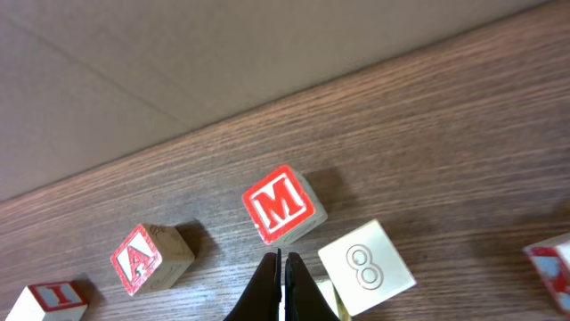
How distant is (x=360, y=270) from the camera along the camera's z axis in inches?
4.79

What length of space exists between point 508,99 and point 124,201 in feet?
0.851

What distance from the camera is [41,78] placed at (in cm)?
14.6

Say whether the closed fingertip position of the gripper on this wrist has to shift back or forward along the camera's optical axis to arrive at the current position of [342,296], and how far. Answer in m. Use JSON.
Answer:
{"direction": "forward", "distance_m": 0.028}

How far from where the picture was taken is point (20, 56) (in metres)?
0.131

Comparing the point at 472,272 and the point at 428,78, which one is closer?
the point at 472,272

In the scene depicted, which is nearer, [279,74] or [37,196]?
[279,74]

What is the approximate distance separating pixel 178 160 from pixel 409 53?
17.1 cm

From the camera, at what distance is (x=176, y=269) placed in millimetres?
176

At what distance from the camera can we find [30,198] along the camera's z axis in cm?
26.6

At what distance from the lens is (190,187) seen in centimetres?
20.2

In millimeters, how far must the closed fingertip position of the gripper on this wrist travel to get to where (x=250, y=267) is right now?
84

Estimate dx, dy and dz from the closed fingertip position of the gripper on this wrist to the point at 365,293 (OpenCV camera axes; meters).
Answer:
(0.035, 0.020, 0.024)

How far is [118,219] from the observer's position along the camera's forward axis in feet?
0.719

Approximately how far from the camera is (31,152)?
20.9cm

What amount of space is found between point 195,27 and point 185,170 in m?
0.106

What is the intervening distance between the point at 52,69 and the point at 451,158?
0.207 meters

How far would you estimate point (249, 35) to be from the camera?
0.142 m

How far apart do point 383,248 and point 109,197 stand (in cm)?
21.0

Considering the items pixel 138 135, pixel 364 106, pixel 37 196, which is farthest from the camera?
pixel 37 196

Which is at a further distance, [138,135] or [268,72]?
[138,135]

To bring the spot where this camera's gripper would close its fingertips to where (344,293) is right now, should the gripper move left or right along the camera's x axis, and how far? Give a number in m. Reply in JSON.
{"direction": "right", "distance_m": 0.027}

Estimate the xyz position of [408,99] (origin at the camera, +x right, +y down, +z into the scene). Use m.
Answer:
(0.073, -0.035, 0.167)

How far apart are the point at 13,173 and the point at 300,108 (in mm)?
242

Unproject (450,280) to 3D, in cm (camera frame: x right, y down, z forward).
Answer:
(8.1, 5.8, 13.7)

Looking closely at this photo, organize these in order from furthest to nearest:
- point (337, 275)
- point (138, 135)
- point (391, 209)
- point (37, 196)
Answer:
point (37, 196), point (138, 135), point (391, 209), point (337, 275)

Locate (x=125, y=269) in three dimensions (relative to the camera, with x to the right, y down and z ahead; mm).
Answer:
(-91, 64, 167)
